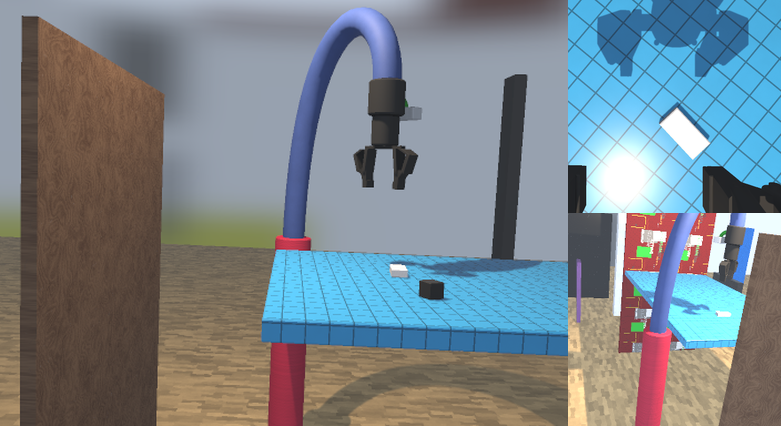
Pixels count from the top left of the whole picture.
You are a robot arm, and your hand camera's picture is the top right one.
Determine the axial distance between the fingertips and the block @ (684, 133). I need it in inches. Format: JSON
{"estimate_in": 5.7}
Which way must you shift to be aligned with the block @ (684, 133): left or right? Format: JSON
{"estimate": "right"}
